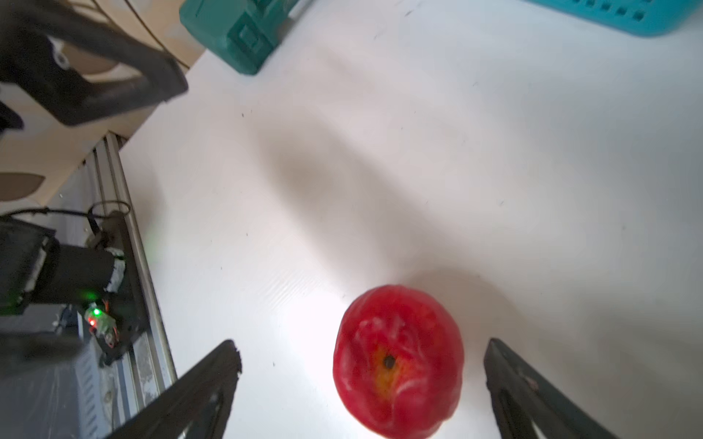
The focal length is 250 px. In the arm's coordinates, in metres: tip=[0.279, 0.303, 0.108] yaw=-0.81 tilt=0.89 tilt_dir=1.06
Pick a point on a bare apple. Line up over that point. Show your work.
Bare apple: at (399, 365)
Going straight down, the gripper lands at: (381, 347)
Offset right in the image ~ 0.009 m
Offset up in the image ~ -0.007 m
Image right, in the arm's axes = (cos(yaw), sin(yaw)) = (cos(-0.81), sin(-0.81)) = (0.689, -0.724)
Image up, in the arm's axes = (-sin(yaw), cos(yaw)) = (0.724, 0.689)
Move = offset right * image right + offset up * image up = 0.009 * (0.689, -0.724) + (-0.007) * (0.724, 0.689) = (0.001, -0.011) m
Target = tip + move = (0.279, 0.303) + (0.001, -0.011) = (0.280, 0.292) m
Distance to move = sqrt(0.001**2 + (-0.011)**2) = 0.011 m
Lined up before the move (within 0.02 m)? 0.011 < 0.02, so yes
